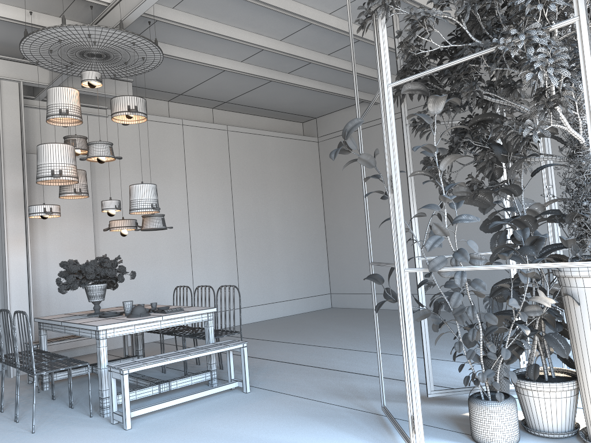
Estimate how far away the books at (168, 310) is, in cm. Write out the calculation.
Edge pixels: (153, 311), (183, 311)
Actual span ~ 31.0 cm
Span in pixels = 183 - 153 = 30 px
Focal length ~ 510 px
Depth = focal length * actual span / span in pixels = 510 * 31.0 / 30 = 527.0 cm
